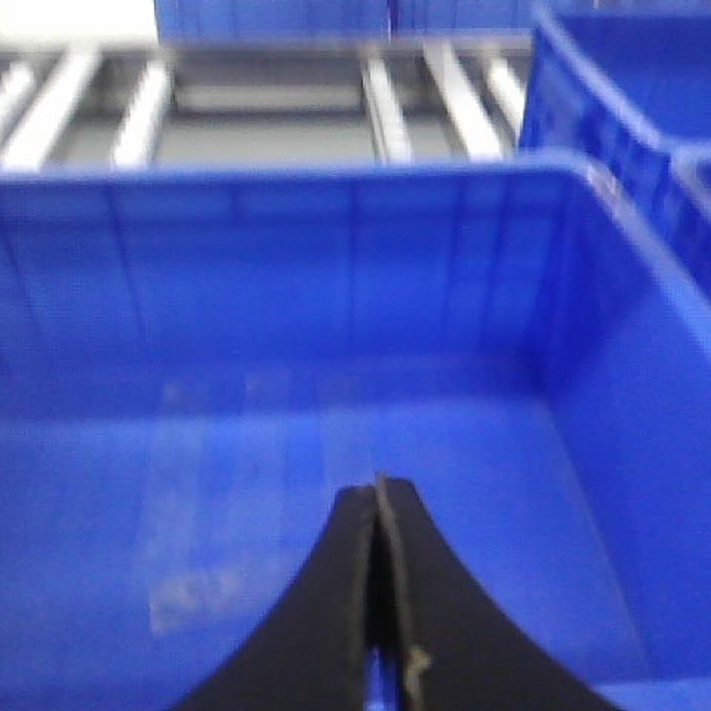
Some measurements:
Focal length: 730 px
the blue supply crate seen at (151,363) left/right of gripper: left
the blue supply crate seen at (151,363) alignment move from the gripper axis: left 15 cm, then down 12 cm
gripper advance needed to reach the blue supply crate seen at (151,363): 36 cm
